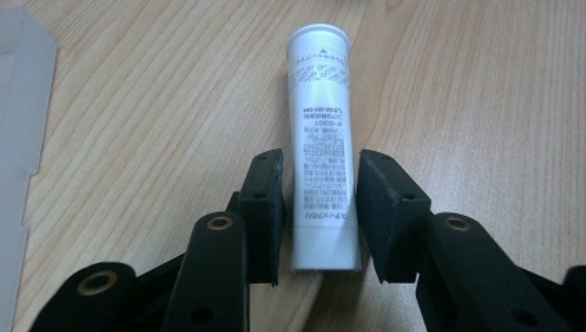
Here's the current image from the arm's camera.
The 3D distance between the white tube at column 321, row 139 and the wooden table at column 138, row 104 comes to 8.5 centimetres.
